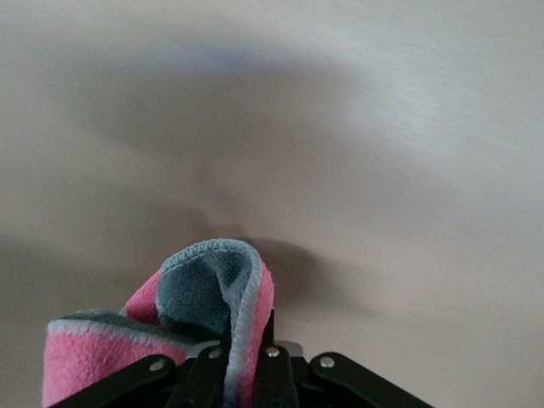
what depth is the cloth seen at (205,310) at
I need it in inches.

6.1 inches

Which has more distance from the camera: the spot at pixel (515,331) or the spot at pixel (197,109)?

the spot at pixel (515,331)

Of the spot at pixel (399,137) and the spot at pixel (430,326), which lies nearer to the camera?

the spot at pixel (399,137)

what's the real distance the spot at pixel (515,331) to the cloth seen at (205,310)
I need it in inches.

6.6 inches

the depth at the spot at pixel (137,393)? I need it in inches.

3.9 inches

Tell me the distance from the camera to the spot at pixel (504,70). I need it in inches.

5.4 inches

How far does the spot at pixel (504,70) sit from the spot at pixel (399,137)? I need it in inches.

1.9 inches

